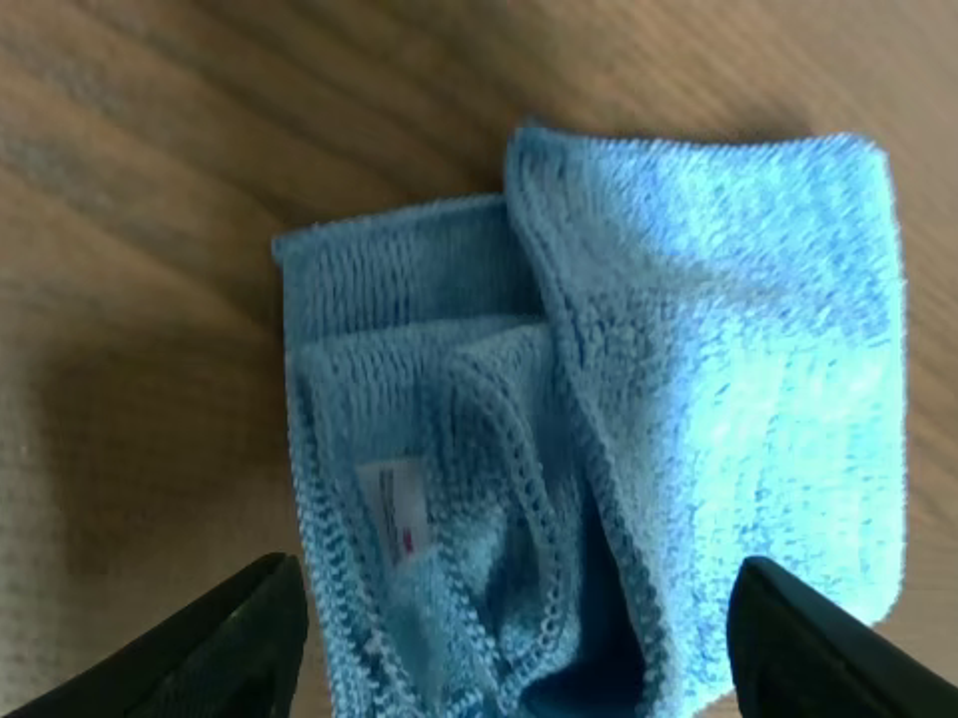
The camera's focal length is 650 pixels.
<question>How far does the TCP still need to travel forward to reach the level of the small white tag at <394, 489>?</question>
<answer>18 mm</answer>
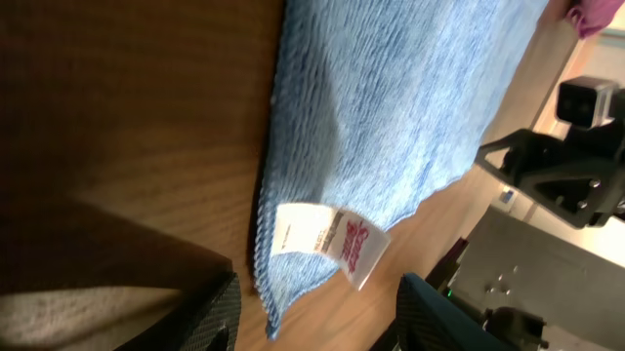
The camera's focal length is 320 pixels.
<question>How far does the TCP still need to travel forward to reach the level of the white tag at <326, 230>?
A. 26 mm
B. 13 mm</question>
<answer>B. 13 mm</answer>
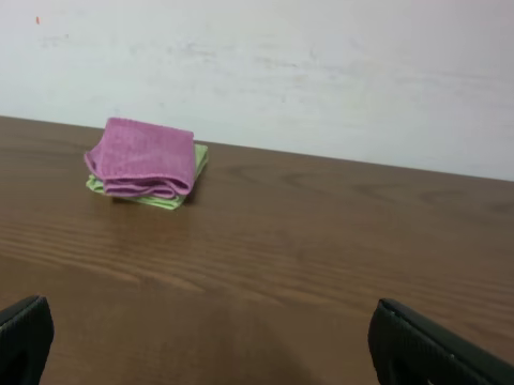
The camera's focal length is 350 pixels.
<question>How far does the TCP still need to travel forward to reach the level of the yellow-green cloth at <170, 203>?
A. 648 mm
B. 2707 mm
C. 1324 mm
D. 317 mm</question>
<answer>D. 317 mm</answer>
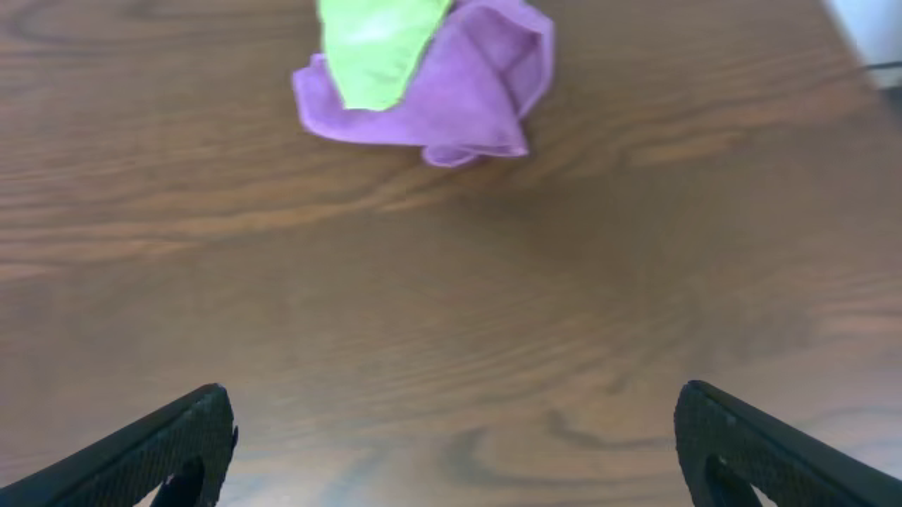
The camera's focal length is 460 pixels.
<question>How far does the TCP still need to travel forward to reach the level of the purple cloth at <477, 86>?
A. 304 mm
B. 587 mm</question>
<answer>A. 304 mm</answer>
